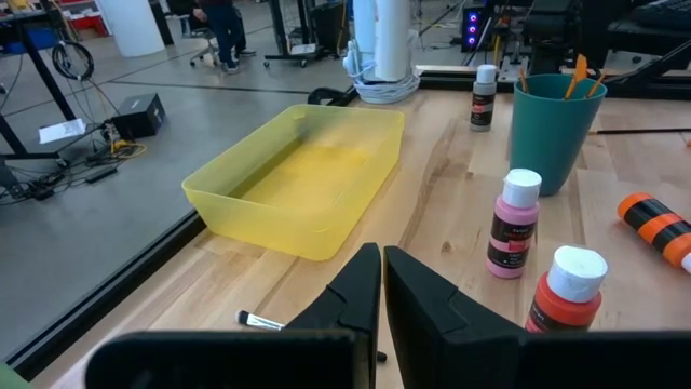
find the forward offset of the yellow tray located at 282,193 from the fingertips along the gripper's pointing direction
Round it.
35cm
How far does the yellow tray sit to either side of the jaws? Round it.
left by 10cm
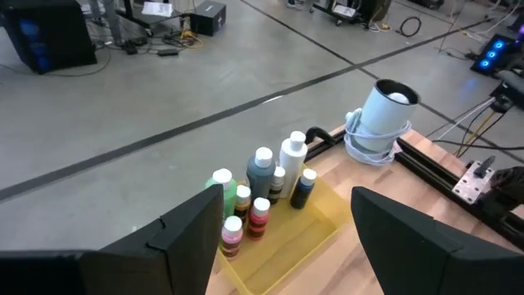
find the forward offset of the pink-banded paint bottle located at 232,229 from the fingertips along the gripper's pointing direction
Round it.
24cm
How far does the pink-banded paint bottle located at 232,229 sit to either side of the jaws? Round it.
left by 6cm
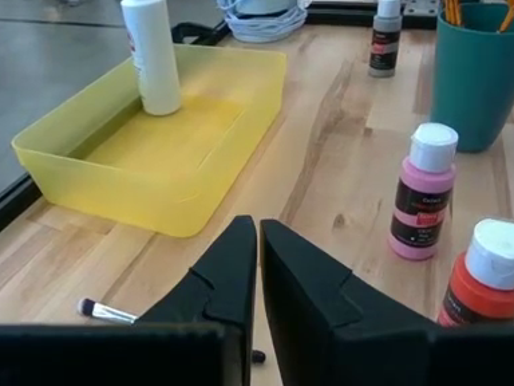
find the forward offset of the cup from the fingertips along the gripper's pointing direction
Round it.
26cm
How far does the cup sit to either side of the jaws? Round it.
right by 21cm
